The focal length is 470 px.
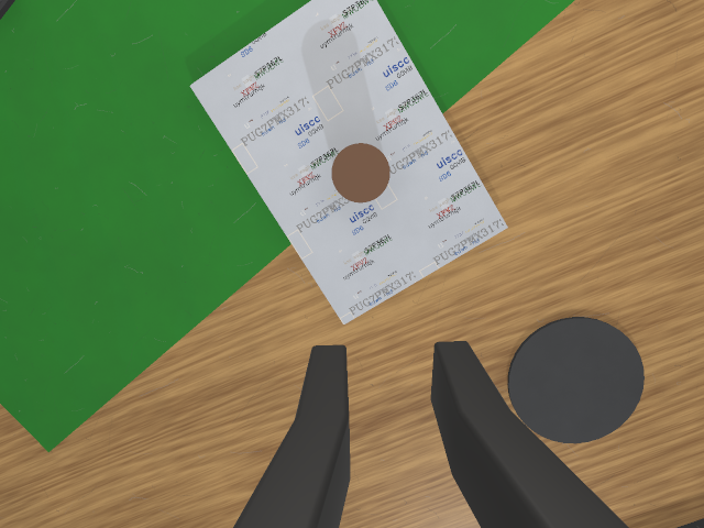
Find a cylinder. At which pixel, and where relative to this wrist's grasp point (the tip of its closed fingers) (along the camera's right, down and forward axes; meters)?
[361, 173], offset (-0.002, -0.079, 0.187)

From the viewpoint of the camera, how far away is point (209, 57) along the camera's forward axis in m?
0.34

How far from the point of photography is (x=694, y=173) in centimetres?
33.7

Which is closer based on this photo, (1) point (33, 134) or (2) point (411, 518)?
(1) point (33, 134)

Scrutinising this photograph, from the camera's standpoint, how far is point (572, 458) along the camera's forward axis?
0.38m

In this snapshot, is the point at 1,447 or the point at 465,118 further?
the point at 1,447

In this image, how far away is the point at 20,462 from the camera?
0.40 m

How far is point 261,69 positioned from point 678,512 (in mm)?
469

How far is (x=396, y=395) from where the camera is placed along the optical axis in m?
0.37

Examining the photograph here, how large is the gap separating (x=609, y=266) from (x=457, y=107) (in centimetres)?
16.4

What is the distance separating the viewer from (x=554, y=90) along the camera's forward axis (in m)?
0.33

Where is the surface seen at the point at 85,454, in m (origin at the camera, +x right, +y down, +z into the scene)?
(-0.223, 0.160, 0.395)

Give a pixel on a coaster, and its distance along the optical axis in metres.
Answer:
[575,380], 0.361 metres

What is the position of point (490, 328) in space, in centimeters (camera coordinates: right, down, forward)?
(10.6, 4.9, 36.2)

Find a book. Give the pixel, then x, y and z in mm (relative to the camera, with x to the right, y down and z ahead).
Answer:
[331,106], at (-14, -110, 328)

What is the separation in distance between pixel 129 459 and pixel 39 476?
0.08 meters

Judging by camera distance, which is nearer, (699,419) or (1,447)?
(699,419)

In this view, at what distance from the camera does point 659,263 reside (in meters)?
0.35

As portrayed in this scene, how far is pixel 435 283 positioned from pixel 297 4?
222mm

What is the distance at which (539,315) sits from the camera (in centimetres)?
35.9
